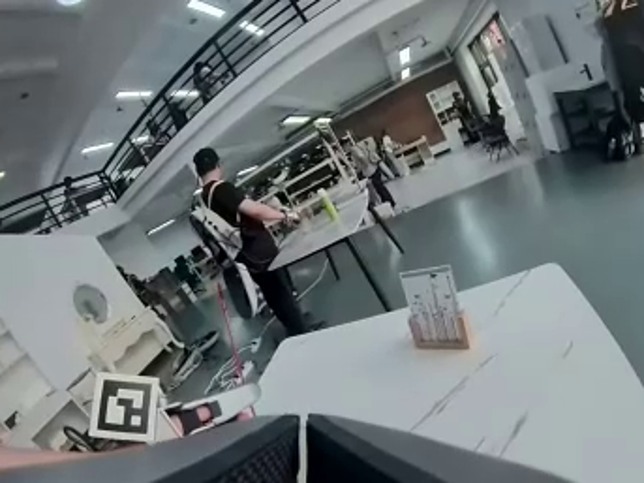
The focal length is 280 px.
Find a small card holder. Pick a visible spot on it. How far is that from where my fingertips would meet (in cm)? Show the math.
Where the fingertips would meet: pixel (292, 413), depth: about 10.7 cm
Small card holder: pixel (434, 309), depth: about 46.3 cm
Ahead = object depth - fingertip depth = 46.3 - 10.7 = 35.6 cm
Right of the fingertips: about 22.1 cm
Down from the fingertips: about -0.2 cm
Distance = sqrt(ahead^2 + right^2 + down^2) = sqrt(35.6^2 + 22.1^2 + (-0.2)^2) = 41.9 cm
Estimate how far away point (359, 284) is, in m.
2.61
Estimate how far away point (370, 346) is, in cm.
58.4
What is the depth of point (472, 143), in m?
4.71
